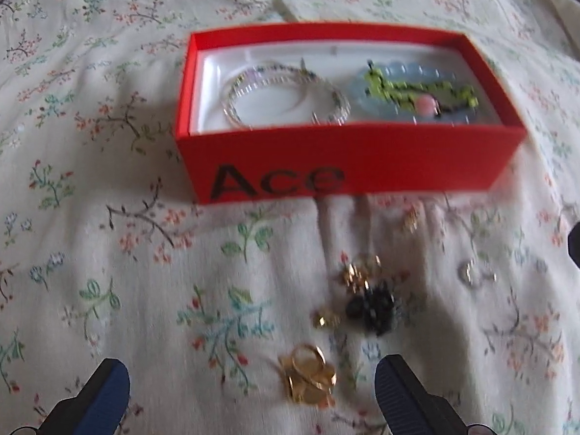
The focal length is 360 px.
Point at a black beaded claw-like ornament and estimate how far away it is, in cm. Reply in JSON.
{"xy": [377, 307], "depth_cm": 16.3}
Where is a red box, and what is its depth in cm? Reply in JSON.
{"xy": [230, 166], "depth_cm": 17.0}
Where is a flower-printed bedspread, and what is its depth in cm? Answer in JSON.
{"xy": [34, 232], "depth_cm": 19.0}
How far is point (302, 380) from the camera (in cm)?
15.6
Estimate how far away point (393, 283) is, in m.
0.17
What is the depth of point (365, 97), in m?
0.17
